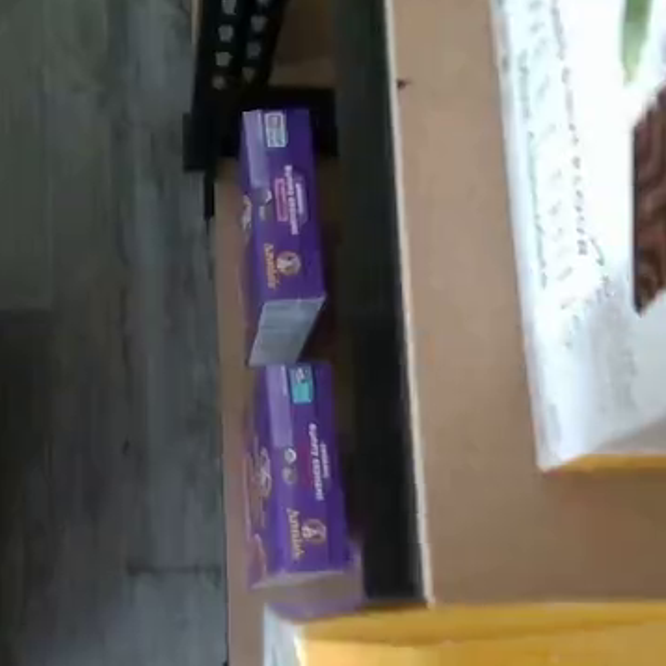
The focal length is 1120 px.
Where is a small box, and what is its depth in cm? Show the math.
Pixel: (281, 266)
Edges: (243, 237), (318, 236)
Span in the image = √((318 − 243)² + (237 − 236)²) = 75 px
True span ≈ 5.4 cm
Depth = focal length × true span / span in the image = 1120 × 5.4 / 75 = 80.6 cm
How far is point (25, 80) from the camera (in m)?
1.104
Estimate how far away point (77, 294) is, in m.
1.054
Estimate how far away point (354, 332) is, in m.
0.343
